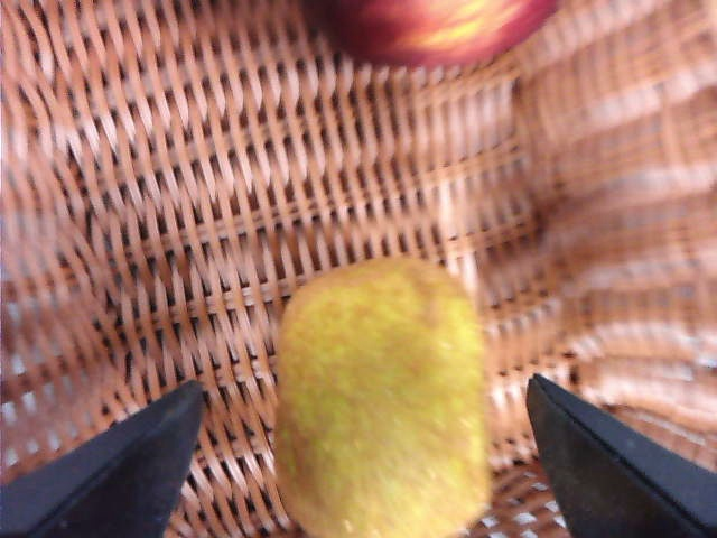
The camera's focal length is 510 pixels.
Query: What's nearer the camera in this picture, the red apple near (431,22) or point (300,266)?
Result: The red apple near (431,22) is closer.
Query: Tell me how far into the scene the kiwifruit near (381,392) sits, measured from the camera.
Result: About 0.105 m from the camera.
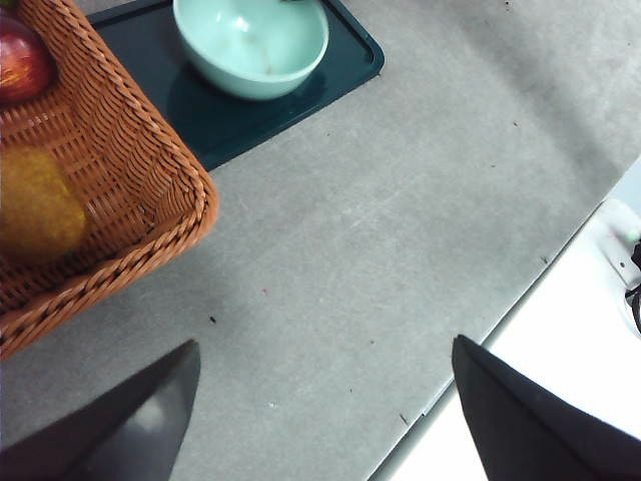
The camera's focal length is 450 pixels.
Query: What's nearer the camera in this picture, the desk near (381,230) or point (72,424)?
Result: Point (72,424) is closer.
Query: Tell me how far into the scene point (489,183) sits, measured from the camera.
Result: About 0.460 m from the camera.
